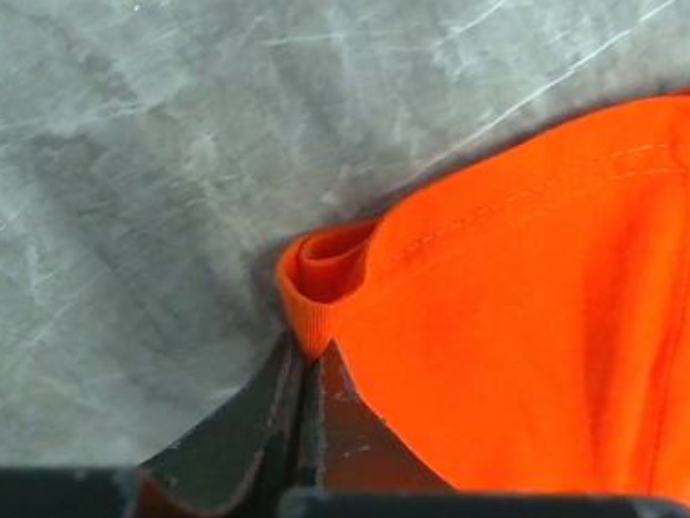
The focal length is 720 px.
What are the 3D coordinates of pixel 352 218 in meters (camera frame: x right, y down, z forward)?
(0.002, -0.009, 0.156)

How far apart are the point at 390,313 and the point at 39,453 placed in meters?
0.08

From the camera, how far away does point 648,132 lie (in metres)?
0.18

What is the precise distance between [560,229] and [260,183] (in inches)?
3.11

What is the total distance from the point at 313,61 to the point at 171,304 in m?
0.06

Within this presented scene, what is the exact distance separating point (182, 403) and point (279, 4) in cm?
8.6

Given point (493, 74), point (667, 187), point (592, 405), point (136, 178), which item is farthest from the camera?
point (592, 405)

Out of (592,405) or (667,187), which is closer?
(667,187)

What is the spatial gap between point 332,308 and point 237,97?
0.05 m

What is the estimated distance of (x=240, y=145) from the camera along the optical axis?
141mm

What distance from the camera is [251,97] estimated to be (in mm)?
139

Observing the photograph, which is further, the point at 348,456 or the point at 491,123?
the point at 491,123

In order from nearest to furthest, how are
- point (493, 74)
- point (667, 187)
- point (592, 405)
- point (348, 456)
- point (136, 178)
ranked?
point (348, 456), point (136, 178), point (493, 74), point (667, 187), point (592, 405)

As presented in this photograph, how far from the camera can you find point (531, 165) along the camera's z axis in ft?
0.55

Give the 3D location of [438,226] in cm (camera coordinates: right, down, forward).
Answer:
(2.1, -0.8, 16.4)

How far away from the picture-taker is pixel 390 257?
16.1cm

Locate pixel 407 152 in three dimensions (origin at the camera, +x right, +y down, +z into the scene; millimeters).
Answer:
(13, -23, 156)

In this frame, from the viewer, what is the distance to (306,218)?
0.15 metres

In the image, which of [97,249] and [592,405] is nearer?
[97,249]

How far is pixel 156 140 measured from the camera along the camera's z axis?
0.14m

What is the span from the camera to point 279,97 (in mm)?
141

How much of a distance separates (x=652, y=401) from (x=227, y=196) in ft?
0.48

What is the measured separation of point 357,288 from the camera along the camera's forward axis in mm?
152
